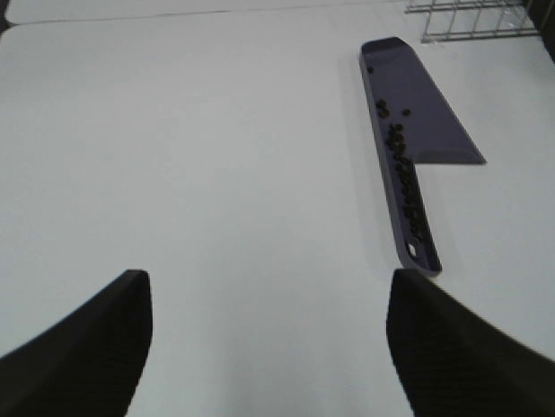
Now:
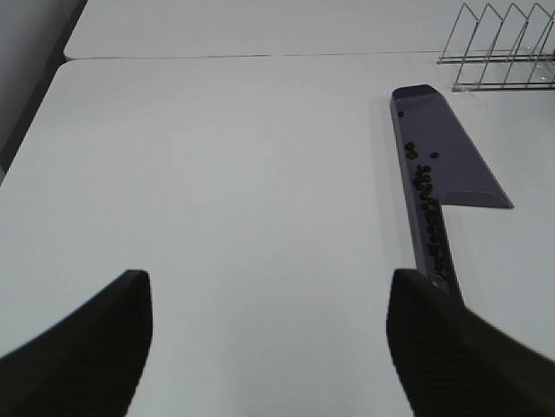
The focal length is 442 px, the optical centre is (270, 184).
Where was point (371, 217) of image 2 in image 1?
[345, 181]
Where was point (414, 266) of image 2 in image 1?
[390, 231]
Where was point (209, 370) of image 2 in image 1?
[190, 351]
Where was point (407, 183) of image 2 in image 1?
[380, 144]
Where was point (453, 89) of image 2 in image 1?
[422, 40]
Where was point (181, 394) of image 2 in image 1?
[163, 378]
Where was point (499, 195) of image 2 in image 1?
[472, 151]
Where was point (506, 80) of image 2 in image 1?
[474, 28]
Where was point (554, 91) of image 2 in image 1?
[523, 38]
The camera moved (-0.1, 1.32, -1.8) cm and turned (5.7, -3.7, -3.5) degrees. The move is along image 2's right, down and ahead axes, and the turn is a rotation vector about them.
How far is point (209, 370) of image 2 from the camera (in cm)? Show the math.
In image 1: (190, 351)
Lens distortion: small
With the camera's turn undone = (190, 351) rotated by (-5.7, 3.7, 3.5) degrees = (205, 397)
Shift in y = 397 - 370 = 27 px
Pixels from centre = 397 - 184 = 213 px
Depth = (focal length × move down - pixels from centre × move ahead) / shift = (442 × 1.32 - 213 × (-1.8)) / 27 = (583.44 - (-383.4)) / 27 = 966.84 / 27 = 35.8 cm
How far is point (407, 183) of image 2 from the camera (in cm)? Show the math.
In image 1: (380, 144)
Lens distortion: small
With the camera's turn undone = (380, 144) rotated by (-5.7, 3.7, 3.5) degrees = (411, 196)
Shift in y = 196 - 183 = 13 px
Pixels from centre = 196 - 184 = 12 px
Depth = (focal length × move down - pixels from centre × move ahead) / shift = (442 × 1.32 - 12 × (-1.8)) / 13 = (583.44 - (-21.6)) / 13 = 605.04 / 13 = 46.5 cm
